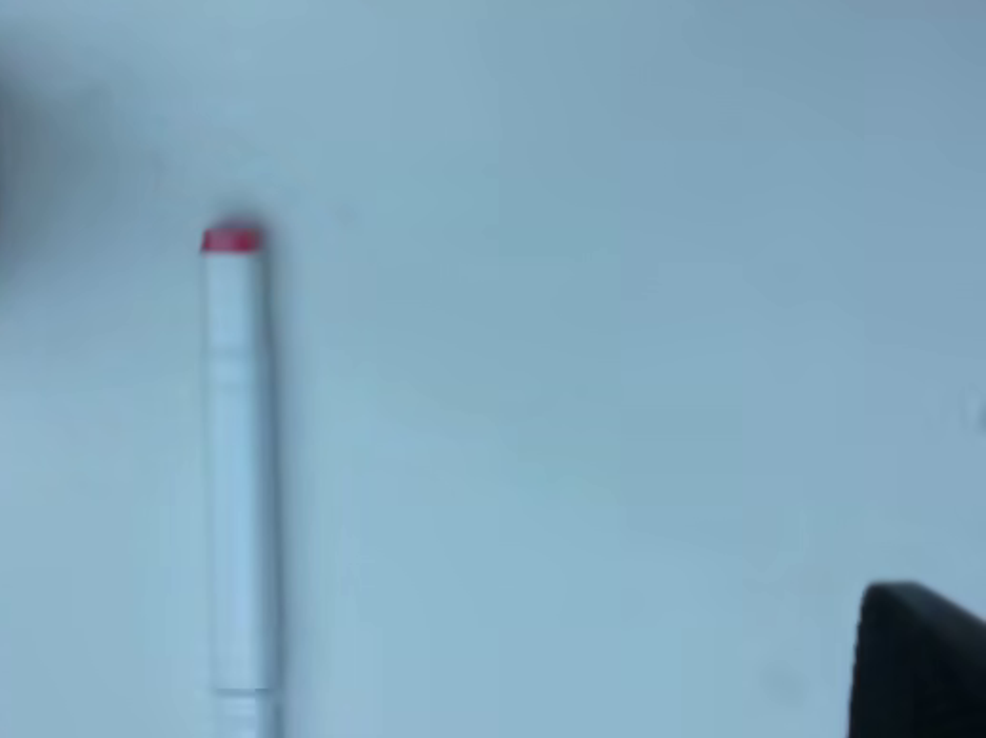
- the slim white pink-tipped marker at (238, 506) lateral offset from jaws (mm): 38 to the left
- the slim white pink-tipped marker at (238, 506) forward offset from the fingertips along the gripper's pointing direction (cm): 15.0
